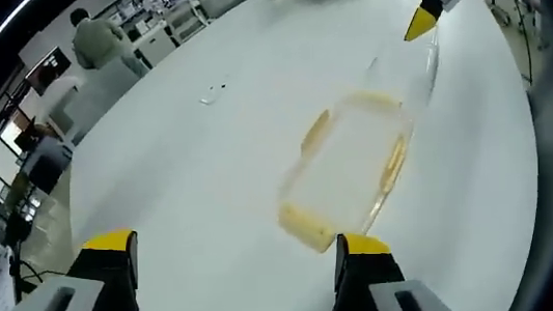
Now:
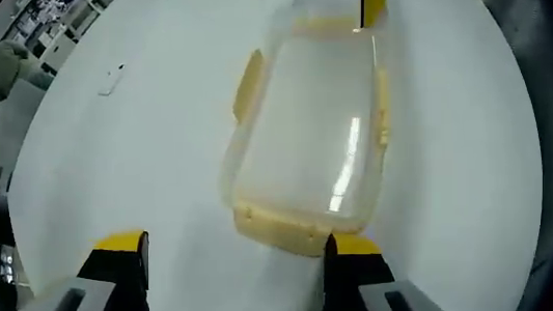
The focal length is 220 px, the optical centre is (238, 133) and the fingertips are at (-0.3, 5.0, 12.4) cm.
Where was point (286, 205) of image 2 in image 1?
[315, 212]
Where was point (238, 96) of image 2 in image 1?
[305, 139]
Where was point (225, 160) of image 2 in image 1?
[285, 176]
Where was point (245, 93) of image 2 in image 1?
[311, 137]
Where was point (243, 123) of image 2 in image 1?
[304, 157]
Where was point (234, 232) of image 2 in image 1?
[278, 229]
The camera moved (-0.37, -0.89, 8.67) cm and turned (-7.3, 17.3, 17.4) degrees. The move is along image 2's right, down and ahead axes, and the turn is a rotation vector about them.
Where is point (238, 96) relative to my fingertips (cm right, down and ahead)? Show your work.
Same point in image 1: (305, 139)
Lens distortion: small
With the camera's turn undone = (305, 139) rotated by (7.3, -17.3, -17.4) degrees = (232, 102)
Parallax in x = 232 - 238 = -6 px, too small to triangulate
Estimated depth: about 15.1 cm
Right of the camera = (x - centre x) * depth / focal length = (238 - 238) * 15.1 / 220 = 0.0 cm
Down from the camera = (y - centre y) * depth / focal length = (96 - 133) * 15.1 / 220 = -2.5 cm
From the fingertips = (right, down, depth) - fingertips = (0.0, -2.5, 15.1) - (-0.3, 5.0, 12.4) = (0.3, -7.5, 2.7) cm
Would the fingertips close on that exact spot? no
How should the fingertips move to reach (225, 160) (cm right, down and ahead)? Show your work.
Same point in image 1: (285, 176)
Lens distortion: too large to triangulate
Estimated depth: about 17.1 cm
Right of the camera = (x - centre x) * depth / focal length = (225 - 238) * 17.1 / 220 = -1.0 cm
Down from the camera = (y - centre y) * depth / focal length = (160 - 133) * 17.1 / 220 = 2.1 cm
From the fingertips = (right, down, depth) - fingertips = (-1.0, 2.1, 17.1) - (-0.3, 5.0, 12.4) = (-0.7, -2.9, 4.7) cm
Would the fingertips close on that exact spot? no
